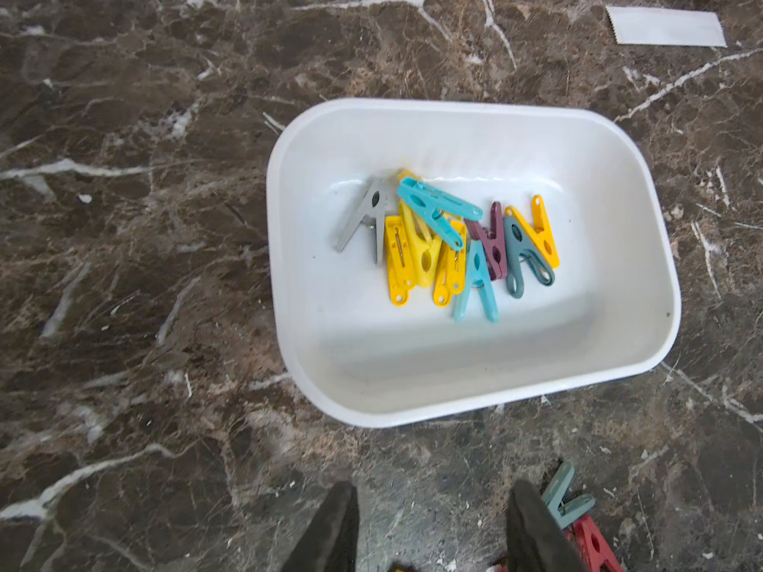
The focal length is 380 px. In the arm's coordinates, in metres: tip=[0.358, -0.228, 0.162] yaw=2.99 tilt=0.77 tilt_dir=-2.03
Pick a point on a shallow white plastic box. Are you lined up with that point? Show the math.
Shallow white plastic box: at (386, 363)
Spot straight below the gripper: (364, 439)
Offset right in the image ≈ 0.013 m
Offset up in the image ≈ 0.043 m
Image right, in the arm's axes = (cos(yaw), sin(yaw)) = (cos(2.99), sin(2.99)) = (-0.989, 0.151)
Image up, in the arm's axes = (-sin(yaw), cos(yaw)) = (-0.151, -0.989)
Move = offset right × image right + offset up × image up = 0.013 × (-0.989, 0.151) + 0.043 × (-0.151, -0.989) = (-0.019, -0.041) m
New position = tip + move = (0.358, -0.228) + (-0.019, -0.041) = (0.339, -0.269) m
Length of the move = √((-0.019)² + (-0.041)²) = 0.045 m
Lined up (within 0.02 m)? 0.045 ≥ 0.02, so no
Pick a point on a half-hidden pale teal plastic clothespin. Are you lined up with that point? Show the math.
Half-hidden pale teal plastic clothespin: at (479, 281)
Spot straight below the gripper: (364, 439)
Offset right in the image ≈ 0.075 m
Offset up in the image ≈ 0.096 m
Image right, in the arm's axes = (cos(yaw), sin(yaw)) = (cos(2.99), sin(2.99)) = (-0.989, 0.151)
Image up, in the arm's axes = (-sin(yaw), cos(yaw)) = (-0.151, -0.989)
Move = offset right × image right + offset up × image up = 0.075 × (-0.989, 0.151) + 0.096 × (-0.151, -0.989) = (-0.089, -0.084) m
New position = tip + move = (0.358, -0.228) + (-0.089, -0.084) = (0.269, -0.312) m
Length of the move = √((-0.089)² + (-0.084)²) = 0.122 m
Lined up (within 0.02 m)? 0.122 ≥ 0.02, so no
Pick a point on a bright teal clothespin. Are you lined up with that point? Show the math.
Bright teal clothespin: at (557, 492)
Spot straight below the gripper: (364, 439)
Offset right in the image ≈ 0.129 m
Offset up in the image ≈ -0.034 m
Image right, in the arm's axes = (cos(yaw), sin(yaw)) = (cos(2.99), sin(2.99)) = (-0.989, 0.151)
Image up, in the arm's axes = (-sin(yaw), cos(yaw)) = (-0.151, -0.989)
Move = offset right × image right + offset up × image up = 0.129 × (-0.989, 0.151) + (-0.034) × (-0.151, -0.989) = (-0.122, 0.053) m
New position = tip + move = (0.358, -0.228) + (-0.122, 0.053) = (0.236, -0.175) m
Length of the move = √((-0.122)² + 0.053²) = 0.133 m
Lined up (within 0.02 m)? 0.133 ≥ 0.02, so no
